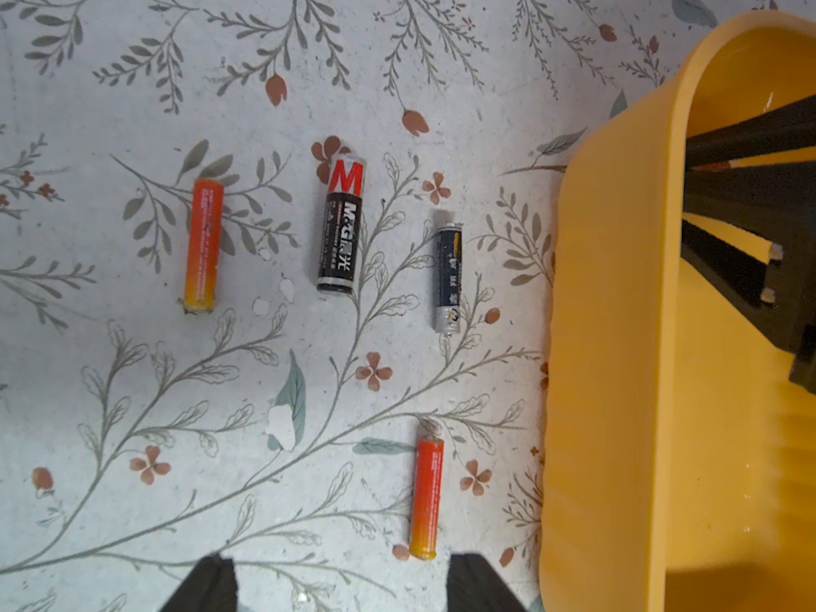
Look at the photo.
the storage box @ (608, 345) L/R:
right
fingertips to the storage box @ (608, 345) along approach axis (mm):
72
